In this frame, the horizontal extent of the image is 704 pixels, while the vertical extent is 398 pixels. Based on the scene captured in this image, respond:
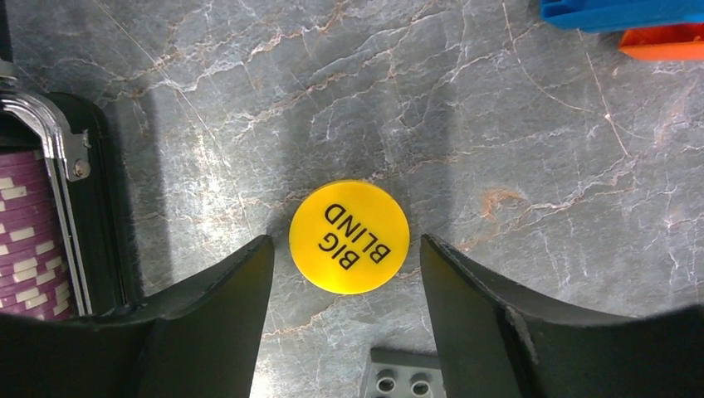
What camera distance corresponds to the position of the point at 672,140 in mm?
147

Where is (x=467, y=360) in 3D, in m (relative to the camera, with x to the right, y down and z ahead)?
(0.030, 0.041, 0.091)

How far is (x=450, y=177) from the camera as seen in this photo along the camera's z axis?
148mm

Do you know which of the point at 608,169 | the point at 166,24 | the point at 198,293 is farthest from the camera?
the point at 608,169

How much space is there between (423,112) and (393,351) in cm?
11.1

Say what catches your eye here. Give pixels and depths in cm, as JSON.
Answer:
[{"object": "yellow BIG BLIND button", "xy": [349, 236], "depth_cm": 14.8}]

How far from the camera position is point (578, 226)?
0.513 ft

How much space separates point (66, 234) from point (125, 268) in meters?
0.032

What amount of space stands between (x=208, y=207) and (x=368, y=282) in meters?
0.074

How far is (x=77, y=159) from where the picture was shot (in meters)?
0.112

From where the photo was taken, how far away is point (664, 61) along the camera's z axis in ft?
0.454

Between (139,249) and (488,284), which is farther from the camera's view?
(139,249)

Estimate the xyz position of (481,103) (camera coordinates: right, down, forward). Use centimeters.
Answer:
(5.2, -3.8, 14.0)

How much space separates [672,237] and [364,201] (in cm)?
14.1

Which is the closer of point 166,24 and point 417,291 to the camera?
point 166,24

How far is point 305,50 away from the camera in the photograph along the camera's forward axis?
0.133 m

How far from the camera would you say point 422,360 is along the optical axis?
6.61 inches

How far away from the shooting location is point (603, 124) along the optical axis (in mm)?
144
